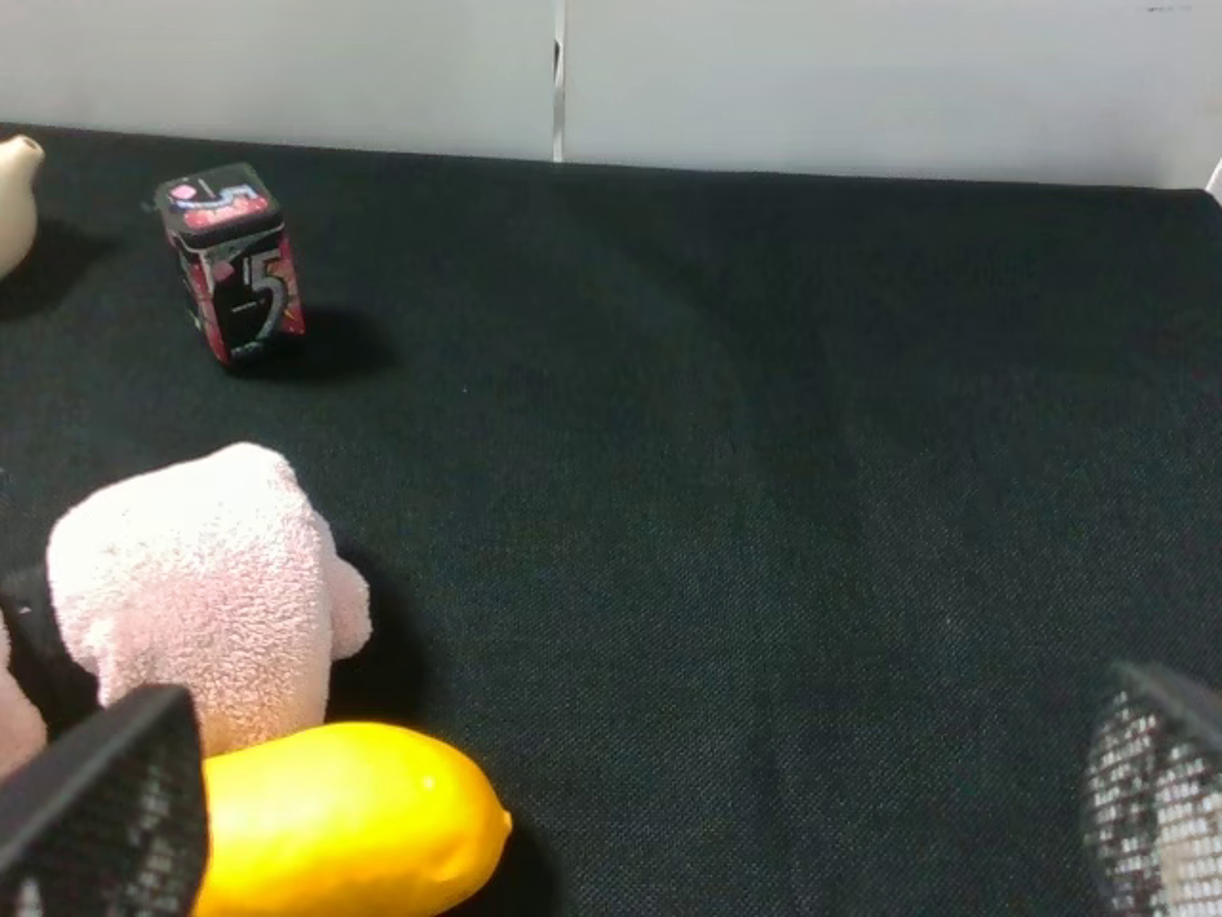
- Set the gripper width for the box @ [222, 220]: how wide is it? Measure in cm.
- 4.5cm
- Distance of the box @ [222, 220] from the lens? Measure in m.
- 0.477m
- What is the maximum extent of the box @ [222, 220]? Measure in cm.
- 8.2cm
